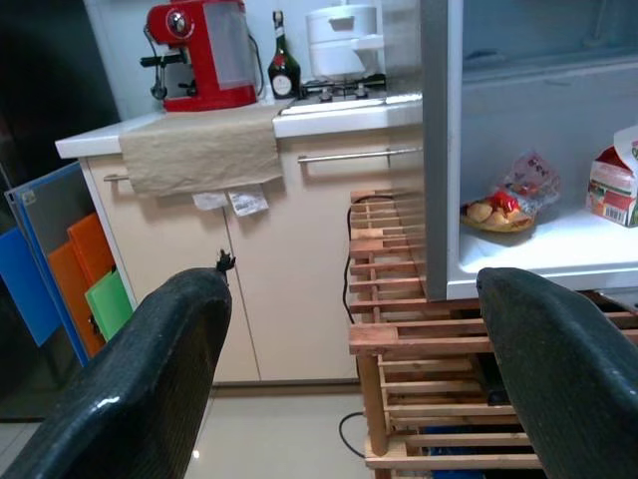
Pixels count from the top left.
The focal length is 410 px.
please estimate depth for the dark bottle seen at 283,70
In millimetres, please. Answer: Roughly 1154mm
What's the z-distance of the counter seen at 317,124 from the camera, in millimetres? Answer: Roughly 790mm
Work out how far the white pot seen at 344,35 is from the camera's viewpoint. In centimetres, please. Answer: Roughly 98.0cm
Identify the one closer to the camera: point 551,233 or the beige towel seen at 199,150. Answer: Point 551,233
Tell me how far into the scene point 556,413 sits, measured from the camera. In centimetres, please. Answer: Roughly 7.0cm
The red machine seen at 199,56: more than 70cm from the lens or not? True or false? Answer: True
